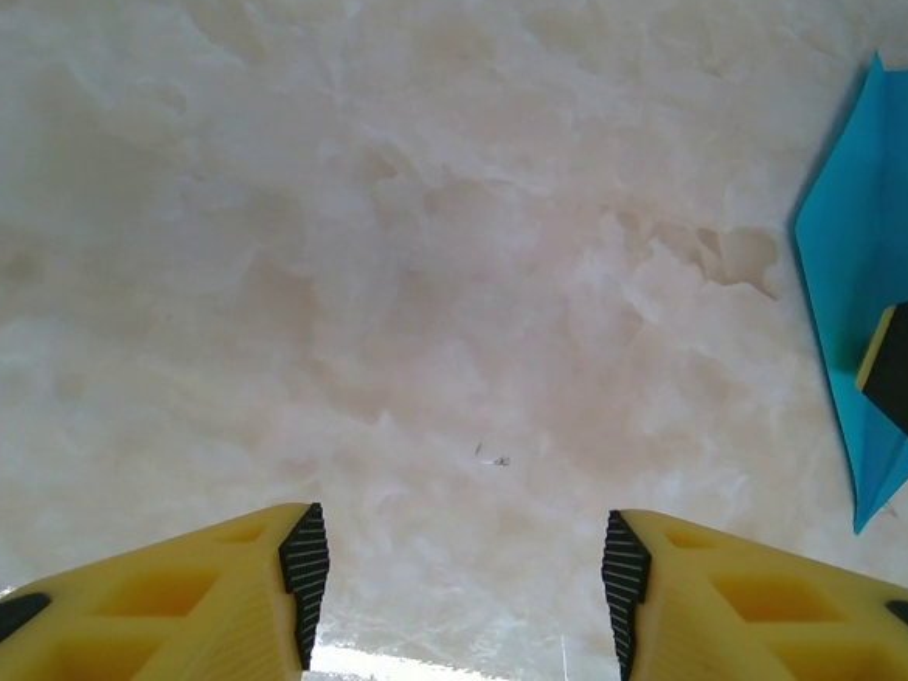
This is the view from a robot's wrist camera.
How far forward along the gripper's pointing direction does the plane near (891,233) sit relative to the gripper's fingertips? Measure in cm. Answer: 18.6 centimeters.
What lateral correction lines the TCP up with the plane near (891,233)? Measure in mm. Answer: 187 millimeters right.
